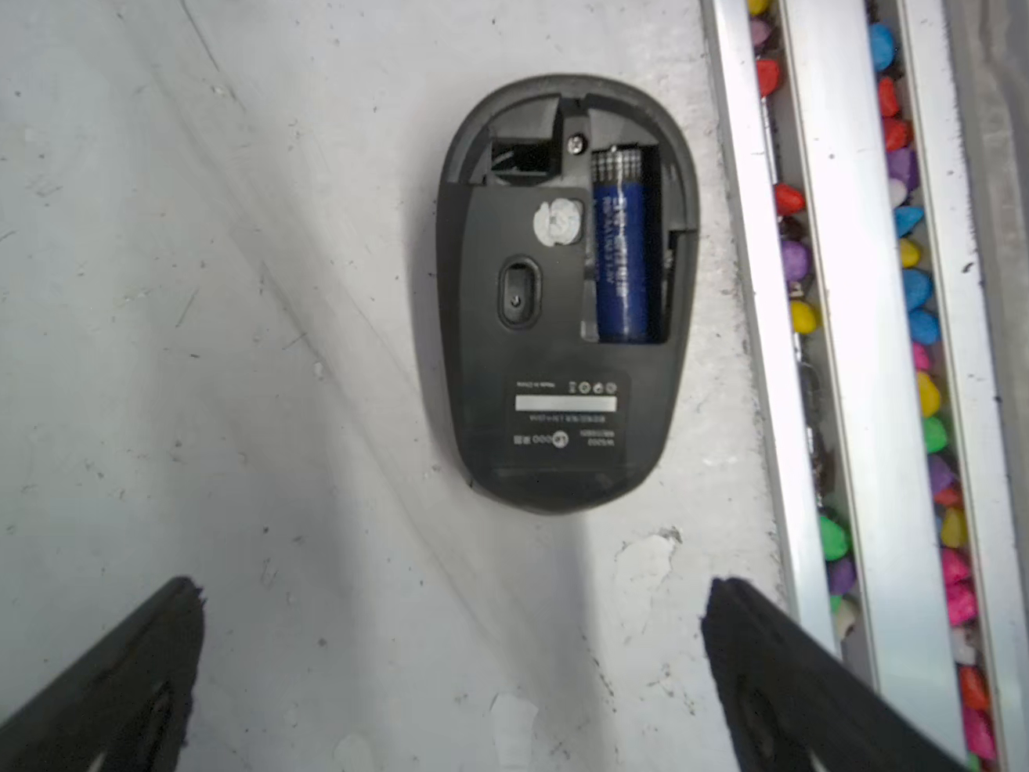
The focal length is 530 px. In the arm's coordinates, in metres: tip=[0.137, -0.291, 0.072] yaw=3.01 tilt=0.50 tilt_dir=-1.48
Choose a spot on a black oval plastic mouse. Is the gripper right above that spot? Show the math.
Black oval plastic mouse: at (567, 213)
Going straight down, the gripper lands at: (488, 502)
Gap right in the picture ≈ 0.021 m
Gap up in the picture ≈ 0.071 m
Picture right, in the arm's axes = (cos(yaw), sin(yaw)) = (cos(3.01), sin(3.01)) = (-0.991, 0.131)
Picture up, in the arm's axes = (-sin(yaw), cos(yaw)) = (-0.131, -0.991)
Move = gap right * picture right + gap up * picture up = 0.021 * (-0.991, 0.131) + 0.071 * (-0.131, -0.991) = (-0.030, -0.068) m
Goal = tip + move = (0.137, -0.291) + (-0.030, -0.068) = (0.107, -0.359) m
Distance to move = sqrt((-0.030)^2 + (-0.068)^2) = 0.074 m
Lined up (within 0.02 m)? 0.074 >= 0.02, so no
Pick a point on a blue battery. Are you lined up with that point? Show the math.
Blue battery: at (619, 164)
Going straight down, the gripper lands at: (488, 502)
Gap right in the picture ≈ 0.033 m
Gap up in the picture ≈ 0.083 m
Picture right, in the arm's axes = (cos(yaw), sin(yaw)) = (cos(3.01), sin(3.01)) = (-0.991, 0.131)
Picture up, in the arm's axes = (-sin(yaw), cos(yaw)) = (-0.131, -0.991)
Move = gap right * picture right + gap up * picture up = 0.033 * (-0.991, 0.131) + 0.083 * (-0.131, -0.991) = (-0.044, -0.078) m
Goal = tip + move = (0.137, -0.291) + (-0.044, -0.078) = (0.093, -0.369) m
Distance to move = sqrt((-0.044)^2 + (-0.078)^2) = 0.090 m
Lined up (within 0.02 m)? 0.090 >= 0.02, so no
